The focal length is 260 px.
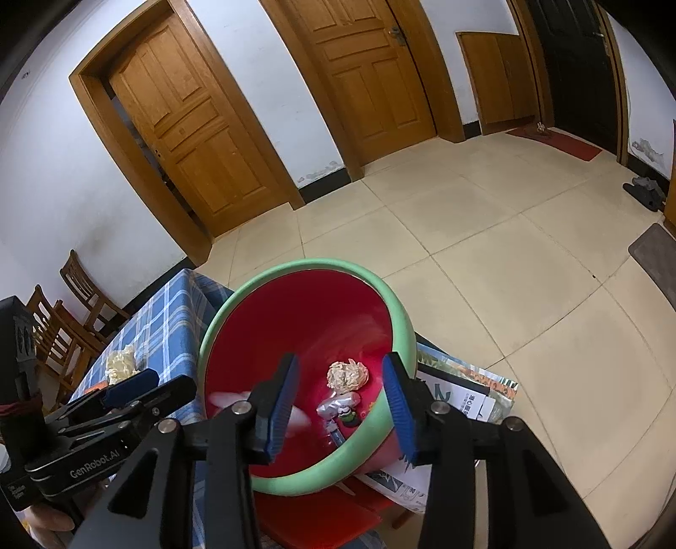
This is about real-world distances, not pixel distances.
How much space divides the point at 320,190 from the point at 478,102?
1.432 metres

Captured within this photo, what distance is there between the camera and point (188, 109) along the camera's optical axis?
1248 mm

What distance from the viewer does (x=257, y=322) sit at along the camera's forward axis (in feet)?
1.092

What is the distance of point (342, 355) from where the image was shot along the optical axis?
439 millimetres

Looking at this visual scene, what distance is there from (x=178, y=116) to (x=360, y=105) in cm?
133.1

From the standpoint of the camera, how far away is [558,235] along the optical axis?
29.38 inches

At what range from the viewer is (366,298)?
0.939 feet

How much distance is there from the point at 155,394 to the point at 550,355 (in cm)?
81.7

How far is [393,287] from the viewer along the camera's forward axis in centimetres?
93.4

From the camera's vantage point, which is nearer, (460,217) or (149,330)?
(149,330)

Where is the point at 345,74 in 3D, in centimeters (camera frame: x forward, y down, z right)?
(131.6, -151.8, 4.7)

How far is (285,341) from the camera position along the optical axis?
37.6cm

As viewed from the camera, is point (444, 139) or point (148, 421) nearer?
point (148, 421)

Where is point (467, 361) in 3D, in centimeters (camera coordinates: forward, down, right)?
(64.1, 18.9, 35.8)

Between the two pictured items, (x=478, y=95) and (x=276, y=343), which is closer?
(x=276, y=343)

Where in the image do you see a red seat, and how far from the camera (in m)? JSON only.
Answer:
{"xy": [338, 515], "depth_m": 0.207}

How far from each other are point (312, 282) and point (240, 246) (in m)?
1.576

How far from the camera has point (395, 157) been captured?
1.733 metres
